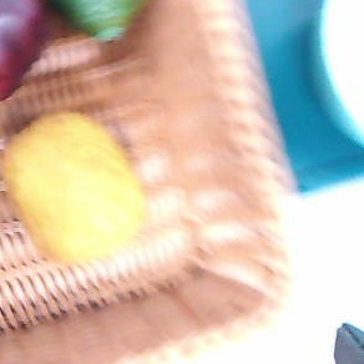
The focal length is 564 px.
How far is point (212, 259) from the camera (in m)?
0.277
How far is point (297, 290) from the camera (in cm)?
23.8
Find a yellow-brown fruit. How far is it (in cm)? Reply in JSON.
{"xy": [75, 187], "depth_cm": 23.7}
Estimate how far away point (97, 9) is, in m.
0.251
